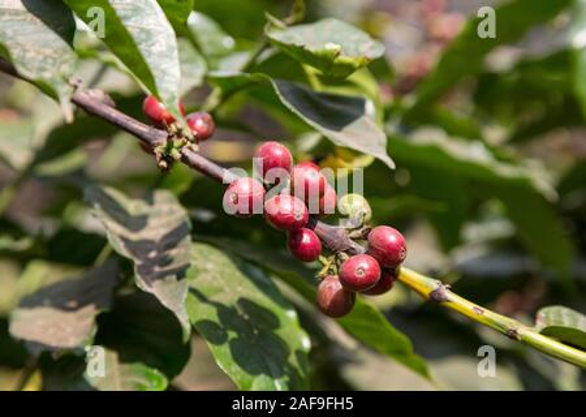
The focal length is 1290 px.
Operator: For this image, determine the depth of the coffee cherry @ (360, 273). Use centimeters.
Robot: ~41.4 cm.
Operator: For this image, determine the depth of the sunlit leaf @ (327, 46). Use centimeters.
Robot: ~47.0 cm.
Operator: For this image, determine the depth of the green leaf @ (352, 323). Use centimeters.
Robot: ~51.3 cm.
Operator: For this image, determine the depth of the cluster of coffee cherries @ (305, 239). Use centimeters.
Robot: ~42.7 cm.
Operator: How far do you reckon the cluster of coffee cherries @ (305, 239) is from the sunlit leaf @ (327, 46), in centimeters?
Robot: ~8.2 cm.
